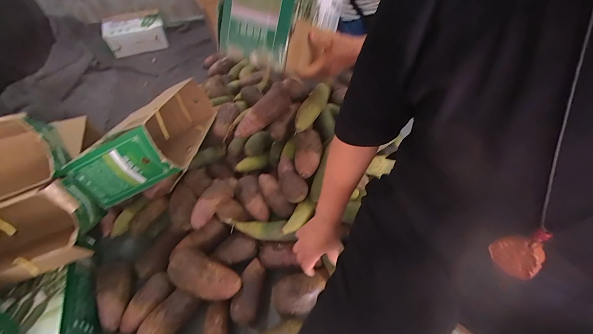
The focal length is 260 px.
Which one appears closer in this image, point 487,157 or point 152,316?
point 487,157

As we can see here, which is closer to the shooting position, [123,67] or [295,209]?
[295,209]

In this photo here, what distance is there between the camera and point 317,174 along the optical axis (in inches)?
27.14

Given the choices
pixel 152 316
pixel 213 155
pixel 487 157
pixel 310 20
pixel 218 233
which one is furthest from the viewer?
pixel 213 155

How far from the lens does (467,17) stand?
0.565ft

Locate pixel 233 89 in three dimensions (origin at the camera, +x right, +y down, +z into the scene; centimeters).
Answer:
(-30.5, -38.0, 128.6)

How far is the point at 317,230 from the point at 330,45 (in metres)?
0.38

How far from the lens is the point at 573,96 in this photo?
14.7 centimetres

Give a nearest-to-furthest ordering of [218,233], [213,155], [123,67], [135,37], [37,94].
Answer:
[218,233] → [213,155] → [37,94] → [123,67] → [135,37]

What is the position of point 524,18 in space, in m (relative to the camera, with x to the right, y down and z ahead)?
(0.129, -0.084, 0.149)

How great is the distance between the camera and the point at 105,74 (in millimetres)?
1518

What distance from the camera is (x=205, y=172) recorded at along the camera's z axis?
85.8cm

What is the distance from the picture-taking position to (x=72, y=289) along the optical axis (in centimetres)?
59.2

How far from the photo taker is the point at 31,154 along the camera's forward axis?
73.3 centimetres

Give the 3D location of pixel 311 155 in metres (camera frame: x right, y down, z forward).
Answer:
(0.040, -0.031, 0.689)

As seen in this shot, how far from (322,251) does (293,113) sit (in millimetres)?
442

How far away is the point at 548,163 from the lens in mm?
171

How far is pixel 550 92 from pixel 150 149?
63.9 centimetres

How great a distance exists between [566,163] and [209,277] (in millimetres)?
601

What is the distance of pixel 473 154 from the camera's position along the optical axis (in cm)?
21.0

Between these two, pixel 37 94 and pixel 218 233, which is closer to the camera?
pixel 218 233

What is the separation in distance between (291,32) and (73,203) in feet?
1.84

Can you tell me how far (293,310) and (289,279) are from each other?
62 mm
